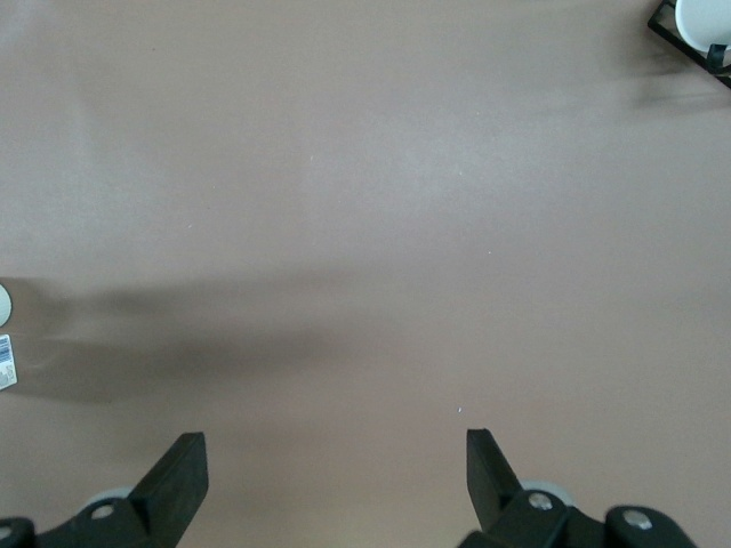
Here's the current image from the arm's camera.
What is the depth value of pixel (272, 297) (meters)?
About 0.61 m from the camera.

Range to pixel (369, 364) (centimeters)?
Somewhere near 62 cm.

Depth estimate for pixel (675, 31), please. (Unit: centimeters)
Its depth is about 54 cm.

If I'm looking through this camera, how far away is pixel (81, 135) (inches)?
Looks like 23 in.

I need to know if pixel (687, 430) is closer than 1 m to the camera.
Yes.

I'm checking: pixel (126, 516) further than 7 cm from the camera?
Yes.

